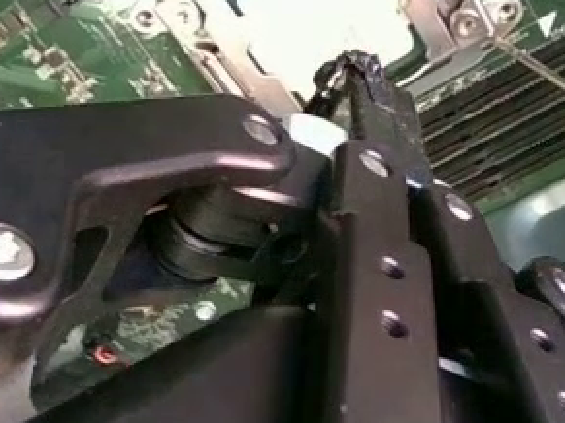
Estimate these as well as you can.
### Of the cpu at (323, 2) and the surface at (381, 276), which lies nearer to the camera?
The surface at (381, 276).

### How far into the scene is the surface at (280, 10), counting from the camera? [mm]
223 mm.

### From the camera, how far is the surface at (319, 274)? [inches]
3.9 in.

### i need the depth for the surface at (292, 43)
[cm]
22.9 cm.

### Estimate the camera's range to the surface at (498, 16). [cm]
22.8 cm.

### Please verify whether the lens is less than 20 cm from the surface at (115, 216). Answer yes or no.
Yes.

